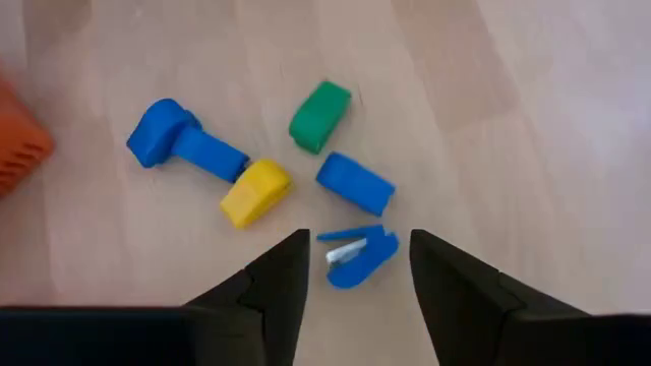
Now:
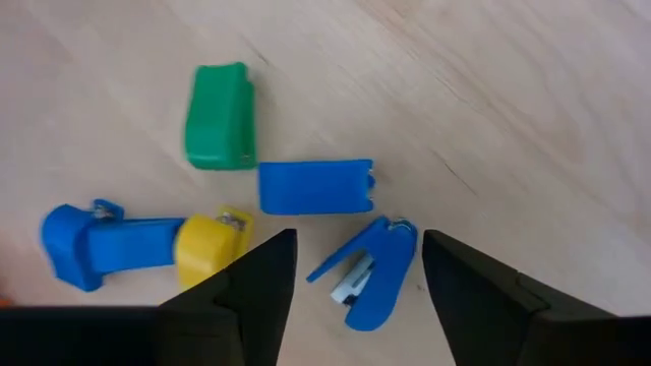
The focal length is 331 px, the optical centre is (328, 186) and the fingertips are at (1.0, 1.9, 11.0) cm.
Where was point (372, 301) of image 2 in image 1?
[354, 268]
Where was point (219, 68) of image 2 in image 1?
[335, 88]
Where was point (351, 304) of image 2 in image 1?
[336, 266]
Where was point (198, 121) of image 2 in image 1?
[309, 109]
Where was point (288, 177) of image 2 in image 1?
[344, 168]
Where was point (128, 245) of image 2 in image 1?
[208, 150]
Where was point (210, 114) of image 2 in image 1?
[318, 109]
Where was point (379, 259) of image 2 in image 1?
[370, 247]
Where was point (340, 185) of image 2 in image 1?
[372, 190]
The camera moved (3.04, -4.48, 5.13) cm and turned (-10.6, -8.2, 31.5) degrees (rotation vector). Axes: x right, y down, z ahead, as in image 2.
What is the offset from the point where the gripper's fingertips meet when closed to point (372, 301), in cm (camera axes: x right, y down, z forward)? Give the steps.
Same point in image 1: (354, 268)
Lens distortion: small
Without the rotation = (354, 268) rotated by (10.6, 8.2, -31.5) degrees = (422, 171)
Shift in y = 171 - 301 = -130 px
Pixels from centre = 171 - 186 = -15 px
Depth = (focal length · move down - pixels from centre · move ahead) / shift = (331 · (-4.48) - (-15) · 5.13) / (-130) = (-1482.88 - (-76.95)) / (-130) = -1405.93 / (-130) = 10.8 cm
Right of the camera = (x - centre x) · depth / focal length = (372 - 328) · 10.8 / 331 = 1.4 cm
Down from the camera = (y - centre y) · depth / focal length = (301 - 186) · 10.8 / 331 = 3.8 cm
Offset = (right, down, depth) - fingertips = (1.4, 3.8, 10.8) - (1.0, 1.9, 11.0) = (0.4, 1.9, -0.2) cm
Would closing now pinch that exact spot? maybe
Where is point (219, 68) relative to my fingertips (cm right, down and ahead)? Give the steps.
Same point in image 1: (335, 88)
Lens distortion: small
Without the rotation = (335, 88) rotated by (10.6, 8.2, -31.5) degrees = (309, 18)
Shift in x = 309 - 219 = 90 px
Pixels from centre = 309 - 328 = -19 px
Depth = (focal length · move right - pixels from centre · move ahead) / shift = (331 · 3.04 - (-19) · 5.13) / 90 = (1006.24 - (-97.47)) / 90 = 1103.71 / 90 = 12.3 cm
Right of the camera = (x - centre x) · depth / focal length = (219 - 328) · 12.3 / 331 = -4.1 cm
Down from the camera = (y - centre y) · depth / focal length = (68 - 186) · 12.3 / 331 = -4.4 cm
Offset = (right, down, depth) - fingertips = (-4.1, -4.4, 12.3) - (1.0, 1.9, 11.0) = (-5.1, -6.3, 1.3) cm
Would closing now pinch that exact spot? no
